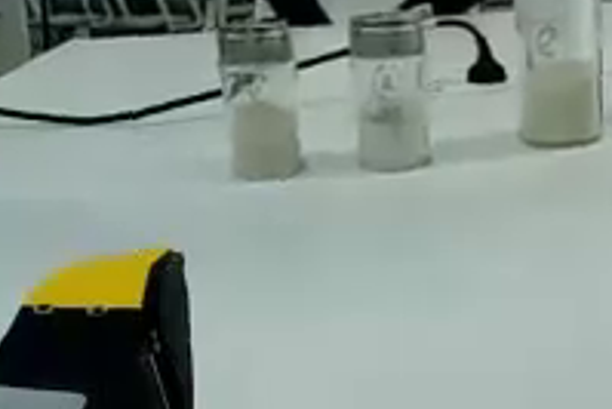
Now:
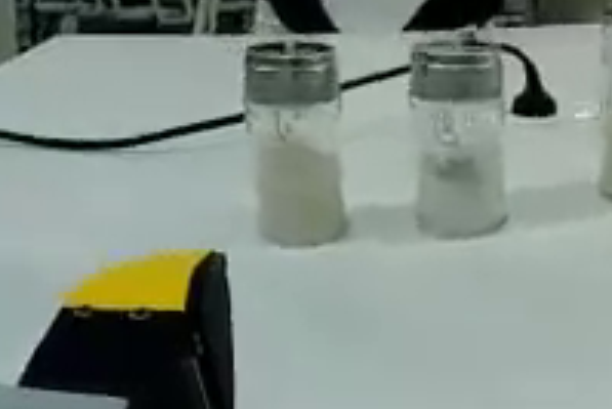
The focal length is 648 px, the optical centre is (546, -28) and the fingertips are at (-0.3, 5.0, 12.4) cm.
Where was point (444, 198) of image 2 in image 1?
[378, 140]
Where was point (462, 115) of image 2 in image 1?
[393, 71]
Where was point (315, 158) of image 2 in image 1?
[278, 114]
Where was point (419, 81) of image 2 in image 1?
[356, 44]
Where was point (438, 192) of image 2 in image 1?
[373, 135]
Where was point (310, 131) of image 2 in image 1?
[274, 91]
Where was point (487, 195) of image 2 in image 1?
[411, 134]
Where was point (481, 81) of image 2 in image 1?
[405, 41]
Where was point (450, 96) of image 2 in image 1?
[381, 55]
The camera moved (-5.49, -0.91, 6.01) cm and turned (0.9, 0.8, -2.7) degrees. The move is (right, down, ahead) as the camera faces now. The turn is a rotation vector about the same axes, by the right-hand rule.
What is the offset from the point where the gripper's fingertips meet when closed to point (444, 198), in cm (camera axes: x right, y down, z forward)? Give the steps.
Same point in image 1: (378, 140)
Lens distortion: significant, but it mostly cancels in the depth
Corrected for the turn = (378, 140) rotated by (-0.9, -0.8, 2.7) degrees = (360, 143)
Parallax in x = 360 - 444 = -84 px
Pixels from centre = 360 - 546 = -186 px
Depth = (focal length × move right - pixels from centre × move ahead) / parallax = (648 × (-5.49) - (-186) × 6.01) / (-84) = (-3557.52 - (-1117.86)) / (-84) = -2439.66 / (-84) = 29.0 cm
Right of the camera ≈ -4.8 cm
Down from the camera ≈ 10.7 cm
From the fingertips = (right, down, depth) - fingertips = (-4.8, 10.7, 29.0) - (-0.3, 5.0, 12.4) = (-4.5, 5.7, 16.6) cm
Between the fingers? no
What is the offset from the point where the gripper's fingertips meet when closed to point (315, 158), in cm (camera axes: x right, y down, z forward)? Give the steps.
Same point in image 1: (278, 114)
Lens distortion: too large to triangulate
Depth by eye ≈ 26.2 cm
Right of the camera ≈ -10.1 cm
Down from the camera ≈ 8.1 cm
From the fingertips = (right, down, depth) - fingertips = (-10.1, 8.1, 26.2) - (-0.3, 5.0, 12.4) = (-9.8, 3.1, 13.8) cm
Between the fingers? no
